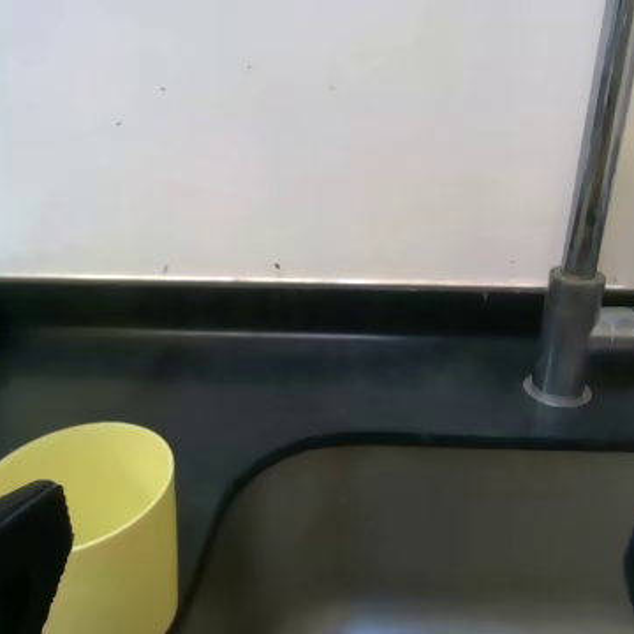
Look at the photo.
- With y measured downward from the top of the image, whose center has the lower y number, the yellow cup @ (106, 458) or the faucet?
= the faucet
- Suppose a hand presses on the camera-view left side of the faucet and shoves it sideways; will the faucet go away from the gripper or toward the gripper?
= away from the gripper
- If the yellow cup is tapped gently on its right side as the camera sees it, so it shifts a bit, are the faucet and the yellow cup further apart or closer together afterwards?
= further apart
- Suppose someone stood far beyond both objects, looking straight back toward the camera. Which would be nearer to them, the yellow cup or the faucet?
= the faucet
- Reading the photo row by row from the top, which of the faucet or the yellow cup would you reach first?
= the faucet
